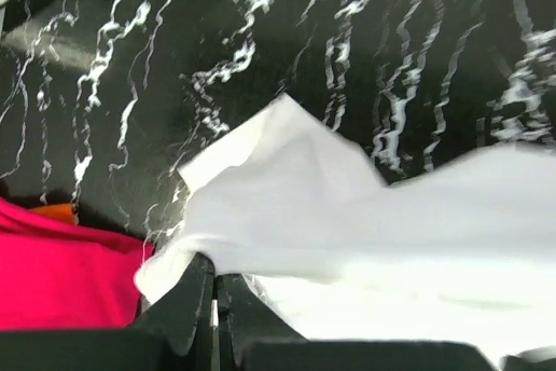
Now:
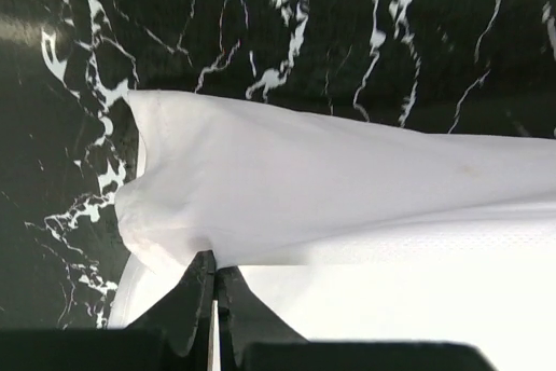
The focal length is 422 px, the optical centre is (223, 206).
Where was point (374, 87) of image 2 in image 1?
[413, 21]
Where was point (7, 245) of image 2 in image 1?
[163, 88]
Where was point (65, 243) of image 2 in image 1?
[201, 92]
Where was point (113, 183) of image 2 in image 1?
[244, 57]
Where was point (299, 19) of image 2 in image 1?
out of view
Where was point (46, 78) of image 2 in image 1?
out of view
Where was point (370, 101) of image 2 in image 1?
[409, 29]
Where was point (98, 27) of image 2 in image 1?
out of view
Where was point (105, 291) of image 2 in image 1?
[218, 130]
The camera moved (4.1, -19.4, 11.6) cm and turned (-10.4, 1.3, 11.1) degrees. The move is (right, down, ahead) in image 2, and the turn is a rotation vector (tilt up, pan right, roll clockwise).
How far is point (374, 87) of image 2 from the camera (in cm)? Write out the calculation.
Match in image 1: (413, 21)
Lens distortion: small
Without the rotation = (413, 21) rotated by (10.4, -1.3, -11.1) degrees = (371, -114)
Shift in y = -114 - 87 = -201 px
Pixels from centre = -114 - 206 = -320 px
Depth = (focal length · move down - pixels from centre · move ahead) / shift = (422 · (-19.4) - (-320) · 11.6) / (-201) = (-8186.8 - (-3712)) / (-201) = -4474.8 / (-201) = 22.3 cm
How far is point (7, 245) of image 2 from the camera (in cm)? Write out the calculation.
Match in image 1: (163, 88)
Lens distortion: small
Without the rotation = (163, 88) rotated by (10.4, -1.3, -11.1) degrees = (118, 16)
Shift in y = 16 - 245 = -229 px
Pixels from centre = 16 - 206 = -190 px
Depth = (focal length · move down - pixels from centre · move ahead) / shift = (422 · (-19.4) - (-190) · 11.6) / (-229) = (-8186.8 - (-2204)) / (-229) = -5982.8 / (-229) = 26.1 cm
